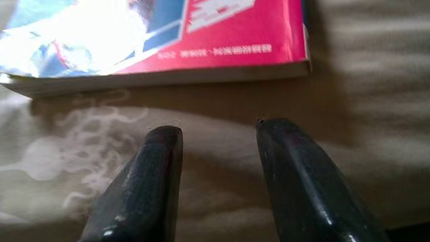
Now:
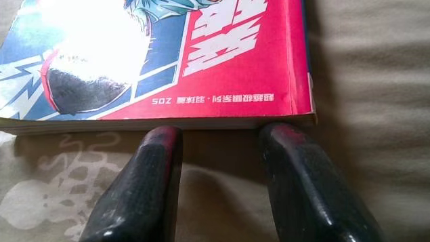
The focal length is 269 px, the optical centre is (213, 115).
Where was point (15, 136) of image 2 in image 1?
[31, 99]
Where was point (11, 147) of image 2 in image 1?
[28, 108]
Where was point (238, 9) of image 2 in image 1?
out of view
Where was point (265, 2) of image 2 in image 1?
out of view
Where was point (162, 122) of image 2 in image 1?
[169, 80]
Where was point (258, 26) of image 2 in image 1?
out of view
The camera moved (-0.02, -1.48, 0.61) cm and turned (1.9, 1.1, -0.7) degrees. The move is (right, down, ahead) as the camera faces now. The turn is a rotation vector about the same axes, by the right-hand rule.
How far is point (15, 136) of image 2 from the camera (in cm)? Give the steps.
In image 1: (31, 99)
Lens distortion: small
With the camera's turn undone = (31, 99) rotated by (-1.9, -1.1, 0.7) degrees = (24, 106)
Parallax in y = 106 - 136 = -30 px
Pixels from centre = 106 - 115 = -9 px
Depth = (focal length × move down - pixels from centre × move ahead) / parallax = (269 × (-1.48) - (-9) × 0.61) / (-30) = (-398.12 - (-5.49)) / (-30) = -392.63 / (-30) = 13.1 cm
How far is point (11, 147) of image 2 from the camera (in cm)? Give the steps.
In image 1: (28, 108)
Lens distortion: small
With the camera's turn undone = (28, 108) rotated by (-1.9, -1.1, 0.7) degrees = (20, 115)
Parallax in y = 115 - 147 = -32 px
Pixels from centre = 115 - 115 = 0 px
Depth = (focal length × move down - pixels from centre × move ahead) / parallax = (269 × (-1.48) - 0 × 0.61) / (-32) = (-398.12 - 0) / (-32) = -398.12 / (-32) = 12.4 cm
